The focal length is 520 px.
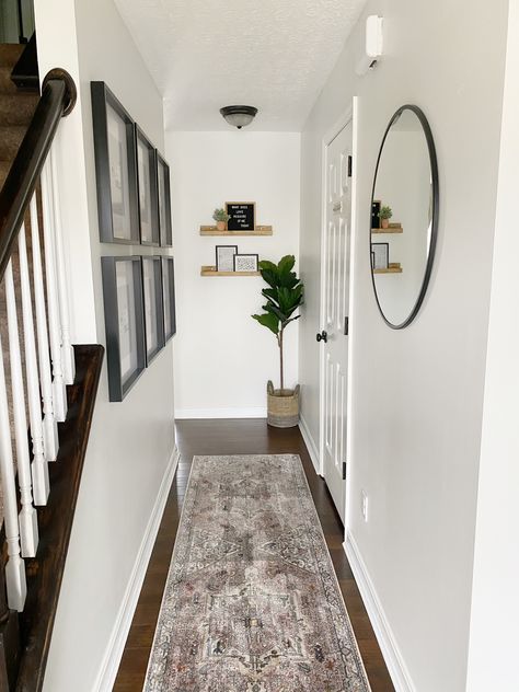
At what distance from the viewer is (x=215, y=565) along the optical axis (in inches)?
96.7

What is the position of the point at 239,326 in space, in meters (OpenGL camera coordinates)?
(-0.18, 0.17, -4.65)

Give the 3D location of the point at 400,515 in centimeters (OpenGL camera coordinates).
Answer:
(48, -58, -177)

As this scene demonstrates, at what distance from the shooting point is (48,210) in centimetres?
141

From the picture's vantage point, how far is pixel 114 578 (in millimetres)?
1920

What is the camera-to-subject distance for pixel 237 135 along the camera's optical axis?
14.4 feet

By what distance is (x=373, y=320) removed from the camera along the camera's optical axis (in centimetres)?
213

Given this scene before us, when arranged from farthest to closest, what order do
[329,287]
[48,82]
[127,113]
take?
1. [329,287]
2. [127,113]
3. [48,82]

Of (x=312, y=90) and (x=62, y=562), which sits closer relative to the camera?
(x=62, y=562)

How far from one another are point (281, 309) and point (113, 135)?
2569mm

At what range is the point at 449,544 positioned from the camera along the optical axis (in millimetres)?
1341

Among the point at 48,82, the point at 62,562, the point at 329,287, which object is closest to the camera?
the point at 62,562

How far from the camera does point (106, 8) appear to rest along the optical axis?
6.38 ft

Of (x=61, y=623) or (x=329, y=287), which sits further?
(x=329, y=287)

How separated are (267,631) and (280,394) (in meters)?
2.62

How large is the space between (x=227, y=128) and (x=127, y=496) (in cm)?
322

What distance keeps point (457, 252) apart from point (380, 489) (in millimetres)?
1092

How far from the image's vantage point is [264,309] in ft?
14.4

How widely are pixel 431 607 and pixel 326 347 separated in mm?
1952

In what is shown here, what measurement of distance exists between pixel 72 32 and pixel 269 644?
2.18 meters

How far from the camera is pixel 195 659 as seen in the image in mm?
1869

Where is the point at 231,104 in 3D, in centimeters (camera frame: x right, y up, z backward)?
(-19, 167, -357)
